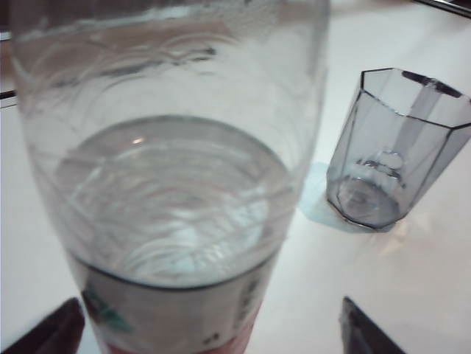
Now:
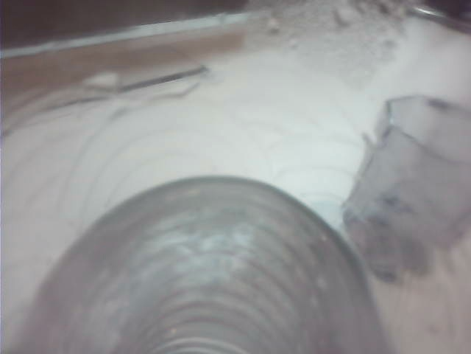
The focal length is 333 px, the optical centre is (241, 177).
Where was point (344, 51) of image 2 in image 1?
[349, 35]
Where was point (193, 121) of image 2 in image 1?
[203, 95]
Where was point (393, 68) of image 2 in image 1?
[396, 52]
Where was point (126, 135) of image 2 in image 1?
[145, 106]
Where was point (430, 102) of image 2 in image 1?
[405, 74]
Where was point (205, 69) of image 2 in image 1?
[216, 51]
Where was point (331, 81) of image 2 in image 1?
[334, 63]
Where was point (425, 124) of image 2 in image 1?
[400, 93]
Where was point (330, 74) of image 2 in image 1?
[333, 57]
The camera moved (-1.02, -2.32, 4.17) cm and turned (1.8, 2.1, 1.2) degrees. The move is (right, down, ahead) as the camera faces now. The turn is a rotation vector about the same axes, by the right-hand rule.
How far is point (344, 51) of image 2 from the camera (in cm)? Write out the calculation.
Match in image 1: (349, 35)
Lens distortion: small
Corrected for the turn = (349, 35) rotated by (-1.8, -2.1, -1.2) degrees = (332, 47)
Disparity in x = 332 - 344 = -12 px
Pixels from centre = 332 - 241 = 91 px
Depth = (focal length × move right - pixels from centre × move ahead) / disparity = (333 × (-1.02) - 91 × 4.17) / (-12) = (-339.66 - 379.47) / (-12) = -719.13 / (-12) = 59.9 cm
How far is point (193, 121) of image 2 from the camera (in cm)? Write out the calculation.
Match in image 1: (203, 95)
Lens distortion: small
Corrected for the turn = (203, 95) rotated by (-1.8, -2.1, -1.2) degrees = (189, 107)
Disparity in y = 107 - 121 = -14 px
Pixels from centre = 107 - 177 = -70 px
Depth = (focal length × move down - pixels from centre × move ahead) / disparity = (333 × (-2.32) - (-70) × 4.17) / (-14) = (-772.56 - (-291.9)) / (-14) = -480.66 / (-14) = 34.3 cm
